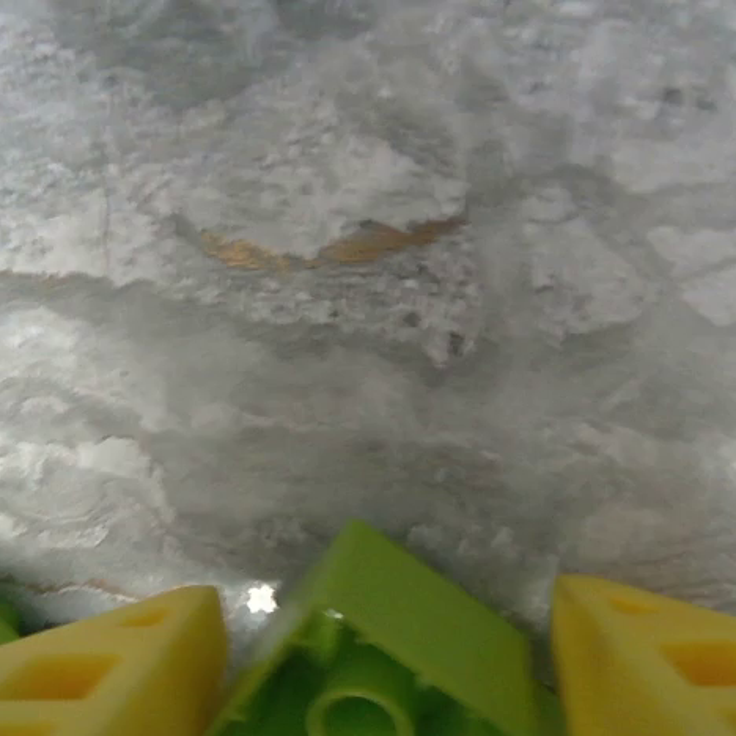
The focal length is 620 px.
claw tip to the lime green lego near [379, 661] distance - 13mm.
